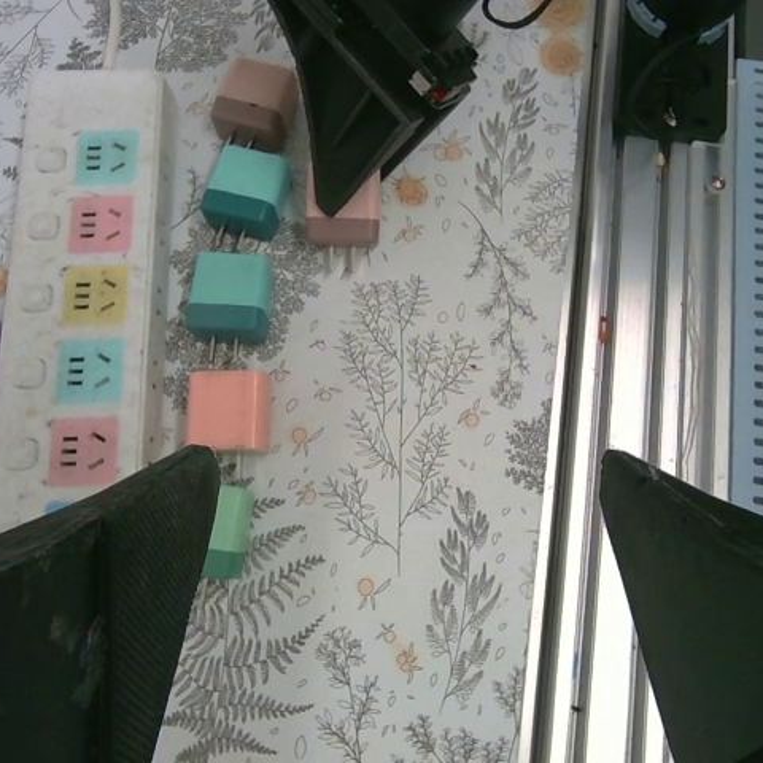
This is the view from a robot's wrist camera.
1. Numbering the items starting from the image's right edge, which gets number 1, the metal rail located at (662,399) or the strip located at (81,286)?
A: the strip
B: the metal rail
B
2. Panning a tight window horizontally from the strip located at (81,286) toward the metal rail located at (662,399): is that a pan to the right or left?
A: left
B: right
B
